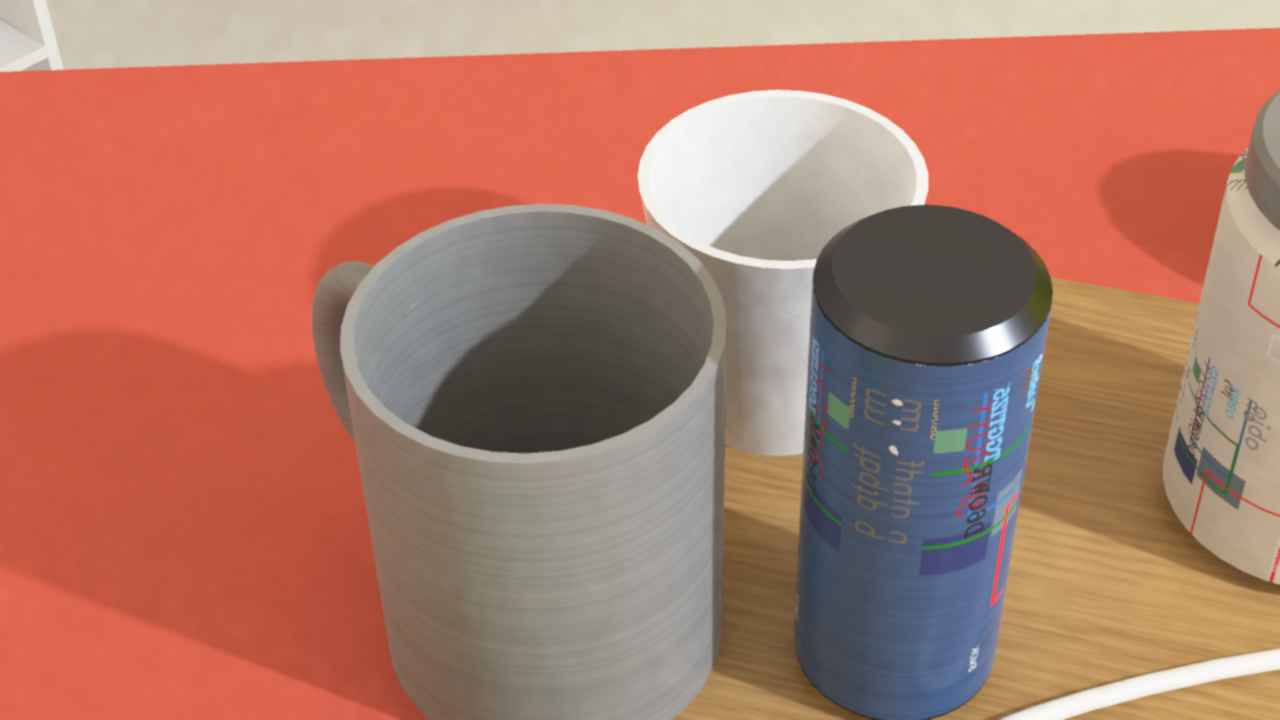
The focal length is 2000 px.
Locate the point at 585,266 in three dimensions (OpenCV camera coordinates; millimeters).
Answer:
(-14, -24, 509)

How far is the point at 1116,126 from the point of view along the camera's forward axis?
2.303 feet

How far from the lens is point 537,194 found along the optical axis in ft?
2.23

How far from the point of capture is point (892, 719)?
1.674 feet

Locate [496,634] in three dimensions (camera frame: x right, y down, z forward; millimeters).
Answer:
(-34, 65, 477)

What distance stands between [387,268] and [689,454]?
0.09 m

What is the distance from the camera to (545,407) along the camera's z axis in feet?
1.79

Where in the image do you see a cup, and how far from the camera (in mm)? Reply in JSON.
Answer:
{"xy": [775, 209], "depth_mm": 599}

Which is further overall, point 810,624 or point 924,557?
point 810,624

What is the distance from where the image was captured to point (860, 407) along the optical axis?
44.2 cm

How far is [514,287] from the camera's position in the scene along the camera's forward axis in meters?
0.52

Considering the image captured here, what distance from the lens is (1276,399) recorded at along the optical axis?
502 mm

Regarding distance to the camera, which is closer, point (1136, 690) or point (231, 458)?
point (1136, 690)

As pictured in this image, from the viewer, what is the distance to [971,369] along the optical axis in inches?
16.81

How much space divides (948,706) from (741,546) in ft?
0.26

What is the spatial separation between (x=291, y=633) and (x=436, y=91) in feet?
0.83

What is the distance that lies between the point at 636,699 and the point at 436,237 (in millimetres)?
126

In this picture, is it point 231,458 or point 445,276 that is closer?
point 445,276
